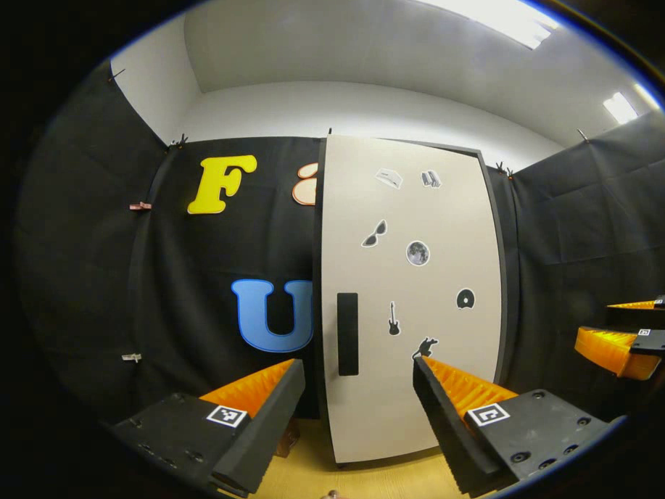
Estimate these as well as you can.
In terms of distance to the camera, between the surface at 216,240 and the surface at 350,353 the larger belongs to the surface at 216,240.
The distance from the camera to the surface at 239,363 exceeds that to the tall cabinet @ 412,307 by 0.40 m.
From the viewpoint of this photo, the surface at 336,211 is 0.43 m away.
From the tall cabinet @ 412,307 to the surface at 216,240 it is 0.80 m.
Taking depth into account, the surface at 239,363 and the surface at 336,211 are 0.79 m apart.
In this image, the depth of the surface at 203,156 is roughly 0.92 m.
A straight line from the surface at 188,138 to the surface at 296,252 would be 1.07 m long.
